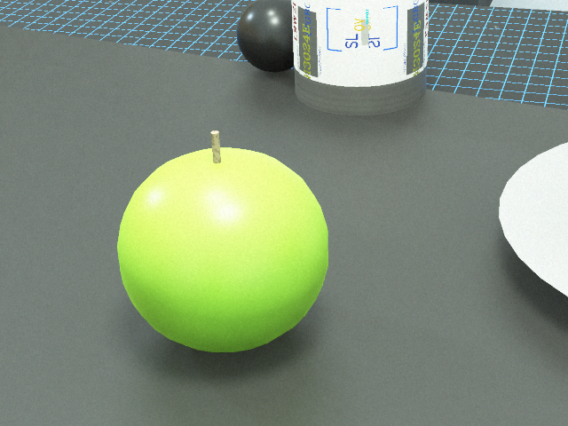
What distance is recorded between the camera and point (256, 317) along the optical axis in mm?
320

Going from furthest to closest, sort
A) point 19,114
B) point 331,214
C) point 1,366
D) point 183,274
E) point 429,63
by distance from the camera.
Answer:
point 429,63
point 19,114
point 331,214
point 1,366
point 183,274

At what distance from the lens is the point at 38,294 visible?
1.260ft

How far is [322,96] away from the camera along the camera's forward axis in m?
0.513

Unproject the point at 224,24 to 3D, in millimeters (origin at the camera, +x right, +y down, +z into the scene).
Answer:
(-36, -115, 645)

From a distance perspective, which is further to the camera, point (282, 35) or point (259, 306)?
point (282, 35)

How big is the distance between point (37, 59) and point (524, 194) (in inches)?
12.22

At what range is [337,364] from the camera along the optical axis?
34.1cm

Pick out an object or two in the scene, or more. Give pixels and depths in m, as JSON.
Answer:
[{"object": "ball", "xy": [267, 35], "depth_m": 0.539}]

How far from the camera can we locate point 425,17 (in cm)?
50.8

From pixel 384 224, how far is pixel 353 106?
10.7cm

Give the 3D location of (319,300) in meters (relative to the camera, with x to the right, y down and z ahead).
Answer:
(0.013, 0.031, 0.373)

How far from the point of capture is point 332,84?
50.7 centimetres

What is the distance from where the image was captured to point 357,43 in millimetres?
493

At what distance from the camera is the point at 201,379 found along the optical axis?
0.337 metres

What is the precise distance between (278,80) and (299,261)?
248mm

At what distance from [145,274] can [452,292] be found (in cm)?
11.5

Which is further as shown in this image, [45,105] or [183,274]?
[45,105]
